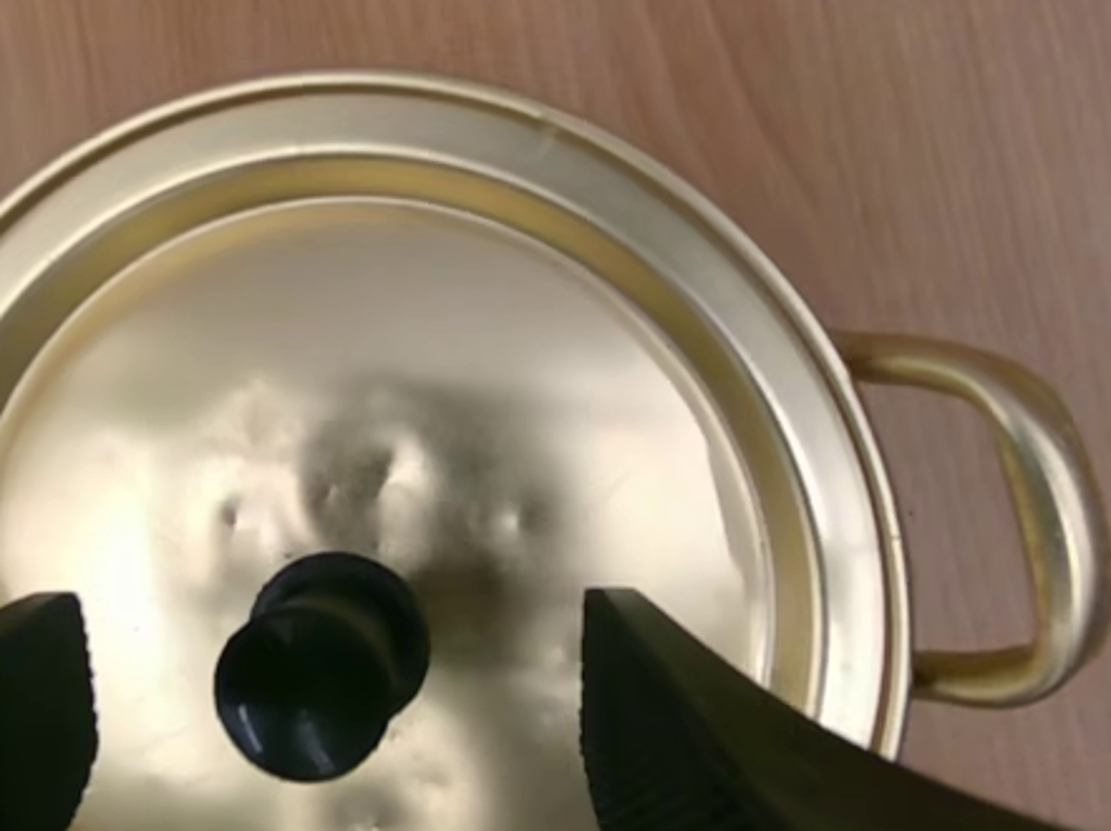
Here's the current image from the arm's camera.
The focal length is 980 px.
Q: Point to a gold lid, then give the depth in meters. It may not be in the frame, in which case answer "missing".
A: [376, 356], 0.160 m
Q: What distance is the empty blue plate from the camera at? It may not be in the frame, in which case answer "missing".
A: missing
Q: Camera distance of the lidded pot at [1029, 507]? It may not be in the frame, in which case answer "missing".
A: ~0.123 m
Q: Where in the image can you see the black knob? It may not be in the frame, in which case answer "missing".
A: [326, 663]
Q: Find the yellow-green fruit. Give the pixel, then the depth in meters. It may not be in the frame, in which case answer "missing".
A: missing
